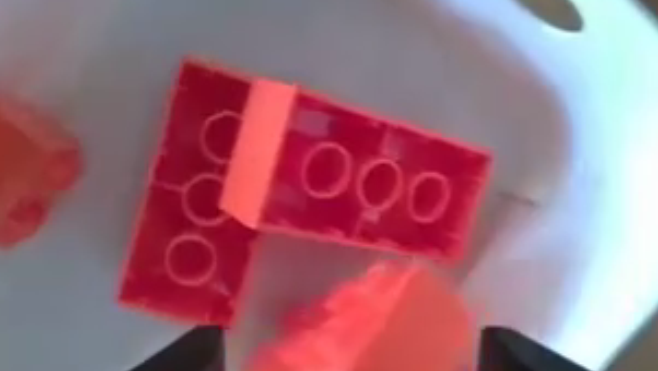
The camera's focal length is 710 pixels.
How far off is point (628, 190) from point (173, 16)? In centimetres, please. Answer in JSON. -> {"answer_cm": 13.7}
Tell me how far into the scene point (232, 271) sits, measured from the camera. In centimetres, please. Answer in JSON. -> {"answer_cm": 18.4}
How far is point (151, 234) from where the picture was taken? In centimetres, please. Answer in JSON. -> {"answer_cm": 17.9}
Give me the range from the camera to point (62, 99). In centimetres, please. Answer in JSON. -> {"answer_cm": 20.0}
Tell me the distance from the camera to point (628, 190). In centimetres, please. Answer in JSON. -> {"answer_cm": 20.4}
